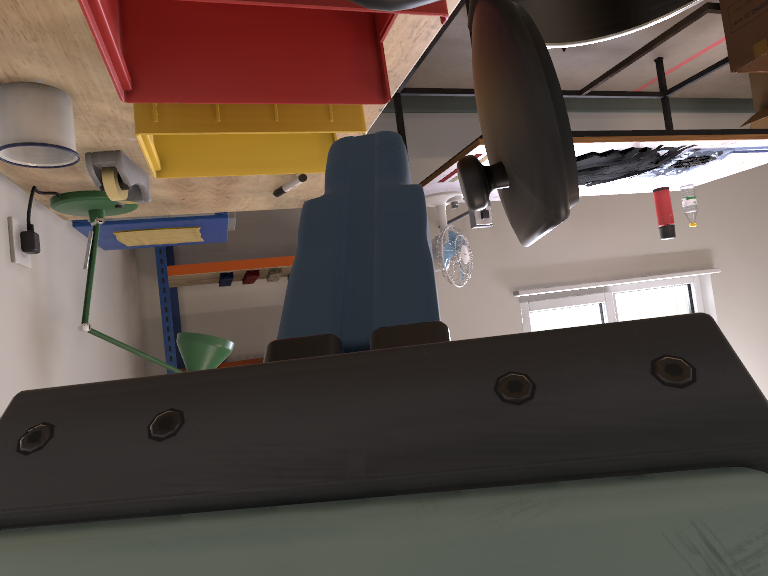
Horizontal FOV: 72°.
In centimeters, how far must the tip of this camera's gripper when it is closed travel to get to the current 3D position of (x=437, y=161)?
290.4

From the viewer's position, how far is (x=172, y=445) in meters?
0.064

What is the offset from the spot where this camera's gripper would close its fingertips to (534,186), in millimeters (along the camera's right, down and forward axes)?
(57, -6, 41)

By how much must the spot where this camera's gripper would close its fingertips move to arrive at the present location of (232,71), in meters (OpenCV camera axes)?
(-0.131, -0.160, 0.317)

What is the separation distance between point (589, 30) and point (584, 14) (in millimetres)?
10

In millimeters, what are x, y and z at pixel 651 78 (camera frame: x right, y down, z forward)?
(1580, -1237, 3122)

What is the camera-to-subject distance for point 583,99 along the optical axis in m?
3.274

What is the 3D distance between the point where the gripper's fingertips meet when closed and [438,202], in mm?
2134

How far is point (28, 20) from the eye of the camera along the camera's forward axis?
515 mm

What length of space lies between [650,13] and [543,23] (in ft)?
0.172

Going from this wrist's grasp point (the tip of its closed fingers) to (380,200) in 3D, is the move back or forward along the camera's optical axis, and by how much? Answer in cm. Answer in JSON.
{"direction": "back", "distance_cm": 3.7}

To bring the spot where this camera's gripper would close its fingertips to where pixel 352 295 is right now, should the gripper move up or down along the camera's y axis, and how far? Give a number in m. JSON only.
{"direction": "down", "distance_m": 0.032}

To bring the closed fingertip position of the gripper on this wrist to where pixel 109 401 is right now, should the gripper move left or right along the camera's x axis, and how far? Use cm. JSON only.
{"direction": "left", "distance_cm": 3.4}

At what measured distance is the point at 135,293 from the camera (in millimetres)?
2344

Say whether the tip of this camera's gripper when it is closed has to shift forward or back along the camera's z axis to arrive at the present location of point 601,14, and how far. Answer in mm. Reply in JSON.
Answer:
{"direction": "forward", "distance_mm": 132}

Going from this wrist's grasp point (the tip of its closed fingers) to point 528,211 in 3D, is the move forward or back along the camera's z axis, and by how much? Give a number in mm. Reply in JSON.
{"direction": "forward", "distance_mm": 63}

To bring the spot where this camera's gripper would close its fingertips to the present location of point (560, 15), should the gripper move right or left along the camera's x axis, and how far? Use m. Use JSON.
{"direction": "right", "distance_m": 0.098}

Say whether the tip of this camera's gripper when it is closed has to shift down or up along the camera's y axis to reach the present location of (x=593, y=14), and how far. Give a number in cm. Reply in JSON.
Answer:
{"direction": "up", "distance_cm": 11.6}

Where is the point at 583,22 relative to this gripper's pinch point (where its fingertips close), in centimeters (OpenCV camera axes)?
(11.0, -11.2, 13.4)
